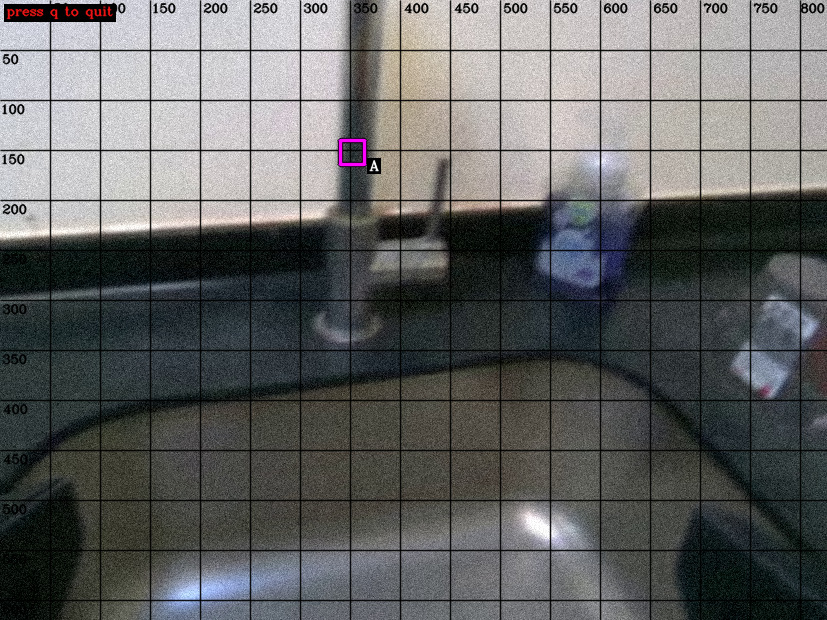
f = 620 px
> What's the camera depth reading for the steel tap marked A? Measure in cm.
40.8 cm.
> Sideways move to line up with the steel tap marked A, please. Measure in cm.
Left 2.4 cm.
